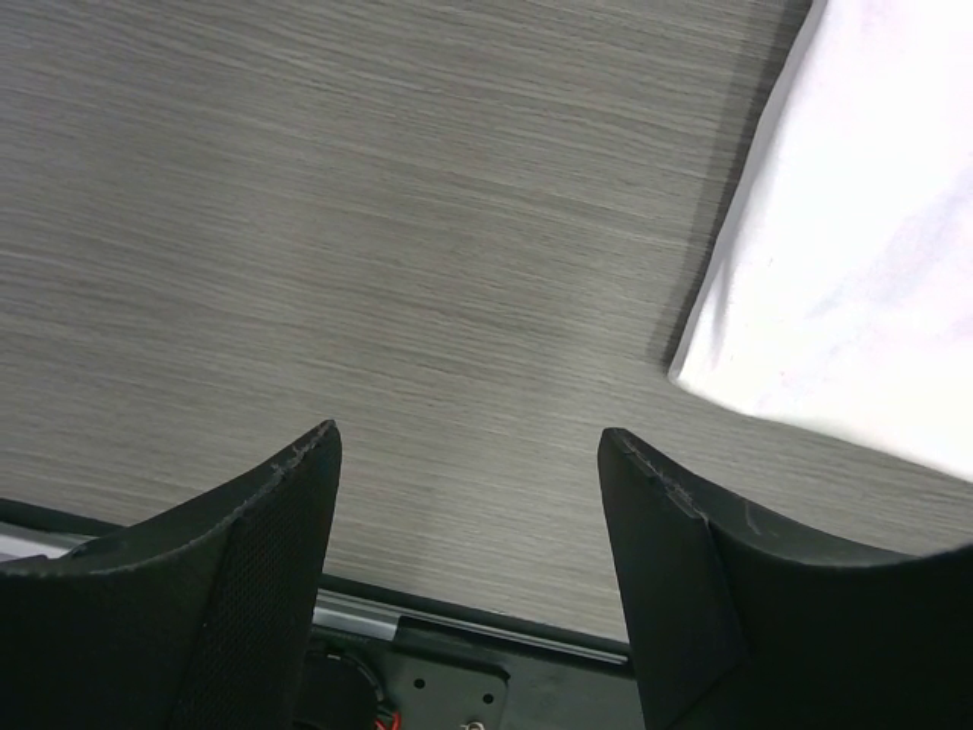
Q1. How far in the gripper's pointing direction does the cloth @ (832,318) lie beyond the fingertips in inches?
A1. around 4.9 inches

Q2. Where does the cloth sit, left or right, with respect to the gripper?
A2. right

